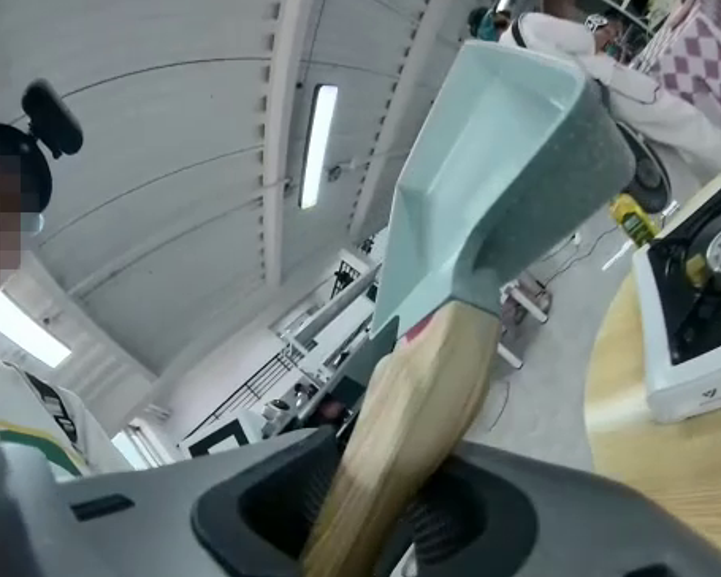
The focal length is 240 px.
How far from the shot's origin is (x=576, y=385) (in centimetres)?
112.5

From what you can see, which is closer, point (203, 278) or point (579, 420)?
point (579, 420)

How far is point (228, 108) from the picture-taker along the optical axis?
147.6cm

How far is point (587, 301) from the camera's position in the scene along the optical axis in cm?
149.7

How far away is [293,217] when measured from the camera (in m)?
3.04

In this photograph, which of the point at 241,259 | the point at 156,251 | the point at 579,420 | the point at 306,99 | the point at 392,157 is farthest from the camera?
the point at 392,157

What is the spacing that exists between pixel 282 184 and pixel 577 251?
311.2 centimetres

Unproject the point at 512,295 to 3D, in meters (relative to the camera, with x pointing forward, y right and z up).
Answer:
(1.846, 1.297, -0.041)

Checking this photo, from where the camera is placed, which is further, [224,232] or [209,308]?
[209,308]

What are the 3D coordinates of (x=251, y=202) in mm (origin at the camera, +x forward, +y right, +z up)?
(2296, -1109, 894)

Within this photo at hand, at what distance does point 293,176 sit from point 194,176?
1142 millimetres

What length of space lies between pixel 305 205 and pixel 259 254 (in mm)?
939

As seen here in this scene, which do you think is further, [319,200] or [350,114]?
[319,200]

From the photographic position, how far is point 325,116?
1.83 m

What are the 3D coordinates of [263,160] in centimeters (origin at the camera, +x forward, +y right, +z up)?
(207.6, -90.6, 121.5)

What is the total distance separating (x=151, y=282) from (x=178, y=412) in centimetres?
736.9

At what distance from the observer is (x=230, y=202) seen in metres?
2.08

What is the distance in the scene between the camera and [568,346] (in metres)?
1.41

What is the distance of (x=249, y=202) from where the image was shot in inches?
89.73

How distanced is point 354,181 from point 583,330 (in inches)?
136.07

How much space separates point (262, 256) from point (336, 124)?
182.5 centimetres

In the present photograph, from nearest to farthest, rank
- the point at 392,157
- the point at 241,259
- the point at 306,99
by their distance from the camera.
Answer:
the point at 306,99 < the point at 241,259 < the point at 392,157

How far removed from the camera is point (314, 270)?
3.94m
